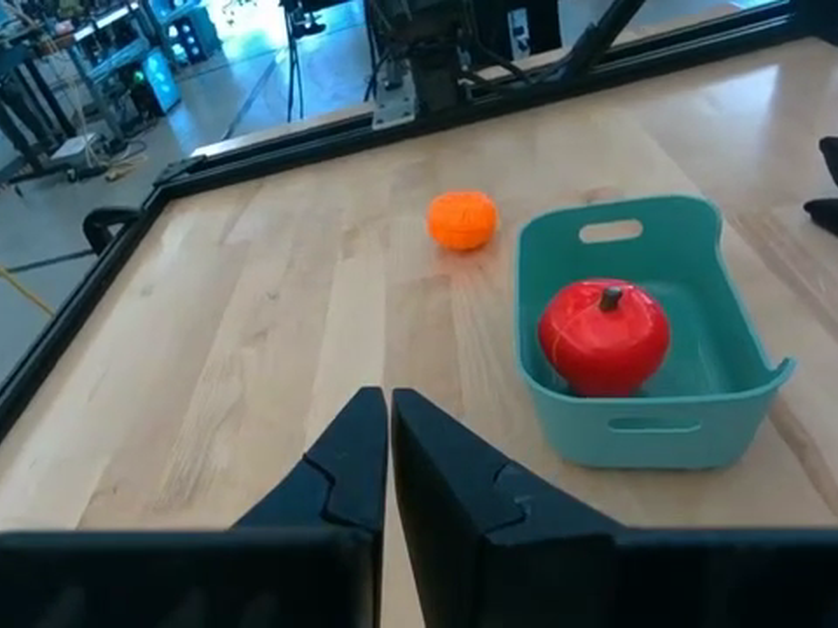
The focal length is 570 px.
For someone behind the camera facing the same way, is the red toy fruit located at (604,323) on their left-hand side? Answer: No.
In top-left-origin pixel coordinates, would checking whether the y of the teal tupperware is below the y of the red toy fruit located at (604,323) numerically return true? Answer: No.
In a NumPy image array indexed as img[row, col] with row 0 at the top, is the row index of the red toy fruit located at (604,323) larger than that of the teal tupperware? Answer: No.
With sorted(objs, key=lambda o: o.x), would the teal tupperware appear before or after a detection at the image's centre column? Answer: After.
